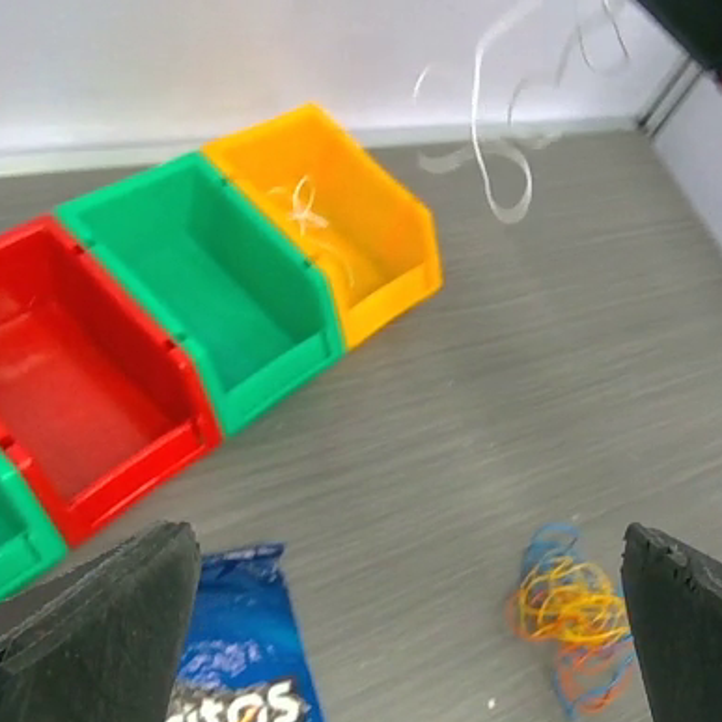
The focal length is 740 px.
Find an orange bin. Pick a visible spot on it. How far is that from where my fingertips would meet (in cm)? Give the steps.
Where the fingertips would meet: pixel (408, 541), depth ≈ 14.9 cm
Orange bin: pixel (297, 166), depth ≈ 62.4 cm
Forward = object depth - fingertip depth = 62.4 - 14.9 = 47.5 cm
Right of the fingertips ≈ -10.6 cm
Down from the fingertips ≈ -26.2 cm
Total distance = √(forward² + right² + down²) = √(47.5² + (-10.6)² + (-26.2)²) = 55.3 cm
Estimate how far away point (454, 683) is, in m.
0.508
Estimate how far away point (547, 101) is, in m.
0.828
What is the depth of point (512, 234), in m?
0.731
